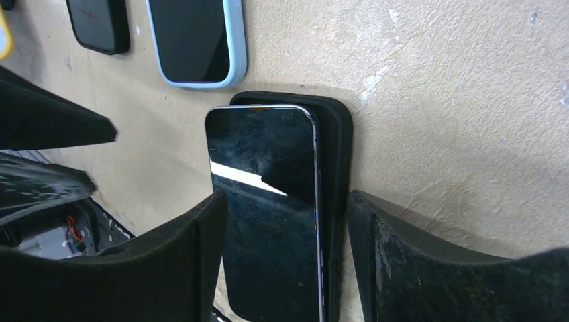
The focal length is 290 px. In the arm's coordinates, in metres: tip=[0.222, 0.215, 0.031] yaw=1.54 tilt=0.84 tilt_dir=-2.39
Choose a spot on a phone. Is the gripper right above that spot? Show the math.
Phone: at (268, 221)
Where the gripper would land: (287, 195)
Gap right in the picture ≈ -0.012 m
Gap up in the picture ≈ -0.020 m
Picture right, in the arm's axes = (cos(yaw), sin(yaw)) = (cos(1.54), sin(1.54)) = (0.031, 1.000)
Picture up, in the arm's axes = (-sin(yaw), cos(yaw)) = (-1.000, 0.031)
Move = gap right * picture right + gap up * picture up = -0.012 * (0.031, 1.000) + (-0.020) * (-1.000, 0.031) = (0.020, -0.013) m
Goal = tip + move = (0.222, 0.215) + (0.020, -0.013) = (0.242, 0.202) m
Distance to move = sqrt(0.020^2 + (-0.013)^2) = 0.024 m
Lined up (within 0.02 m)? 0.024 >= 0.02, so no
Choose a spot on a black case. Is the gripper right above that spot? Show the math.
Black case: at (333, 201)
Where the gripper would land: (287, 195)
Gap right in the picture ≈ 0.023 m
Gap up in the picture ≈ 0.000 m
Picture right, in the arm's axes = (cos(yaw), sin(yaw)) = (cos(1.54), sin(1.54)) = (0.031, 1.000)
Picture up, in the arm's axes = (-sin(yaw), cos(yaw)) = (-1.000, 0.031)
Move = gap right * picture right + gap up * picture up = 0.023 * (0.031, 1.000) + 0.000 * (-1.000, 0.031) = (0.001, 0.023) m
Goal = tip + move = (0.222, 0.215) + (0.001, 0.023) = (0.223, 0.238) m
Distance to move = sqrt(0.001^2 + 0.023^2) = 0.023 m
Lined up (within 0.02 m)? 0.023 >= 0.02, so no
